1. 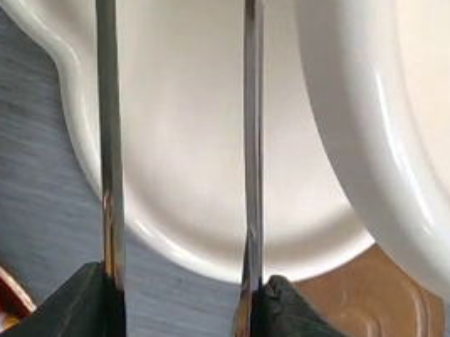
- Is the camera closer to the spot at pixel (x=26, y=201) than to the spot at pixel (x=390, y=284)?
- Yes
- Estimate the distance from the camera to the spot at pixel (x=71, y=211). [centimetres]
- Approximately 25.4 centimeters
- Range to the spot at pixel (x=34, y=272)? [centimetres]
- Approximately 25.1 centimeters
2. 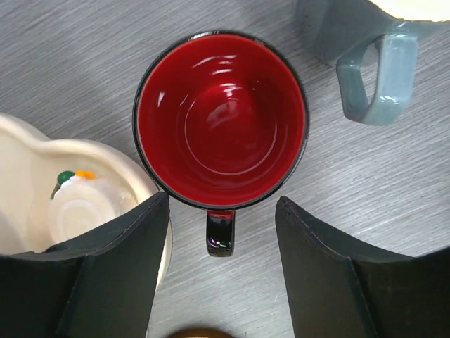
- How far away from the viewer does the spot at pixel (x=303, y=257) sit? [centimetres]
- Approximately 9.5 centimeters
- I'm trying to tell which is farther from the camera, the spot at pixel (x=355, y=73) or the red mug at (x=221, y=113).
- The red mug at (x=221, y=113)
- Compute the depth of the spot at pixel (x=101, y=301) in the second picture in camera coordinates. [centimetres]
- Approximately 7.2 centimeters
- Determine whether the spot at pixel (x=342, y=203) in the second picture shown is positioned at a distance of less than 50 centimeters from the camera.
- Yes
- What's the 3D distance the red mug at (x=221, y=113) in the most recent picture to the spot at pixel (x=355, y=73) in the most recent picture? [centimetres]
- Approximately 9.3 centimeters
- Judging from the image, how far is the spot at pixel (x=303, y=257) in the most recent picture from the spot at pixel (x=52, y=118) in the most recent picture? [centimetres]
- Approximately 23.5 centimeters
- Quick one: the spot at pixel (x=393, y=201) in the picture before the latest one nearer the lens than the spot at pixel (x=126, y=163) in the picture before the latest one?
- Yes
